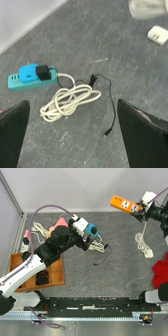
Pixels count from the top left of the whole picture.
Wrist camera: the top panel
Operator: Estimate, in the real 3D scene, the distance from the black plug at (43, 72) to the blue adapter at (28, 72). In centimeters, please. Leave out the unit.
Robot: 7.1
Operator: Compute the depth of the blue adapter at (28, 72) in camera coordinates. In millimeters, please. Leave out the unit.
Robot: 465
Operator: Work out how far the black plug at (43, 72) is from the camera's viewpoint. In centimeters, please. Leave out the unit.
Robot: 42.7
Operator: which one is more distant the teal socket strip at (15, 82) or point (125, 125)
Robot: teal socket strip at (15, 82)
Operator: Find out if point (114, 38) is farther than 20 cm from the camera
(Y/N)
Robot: Y
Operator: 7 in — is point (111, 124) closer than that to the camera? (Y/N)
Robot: N
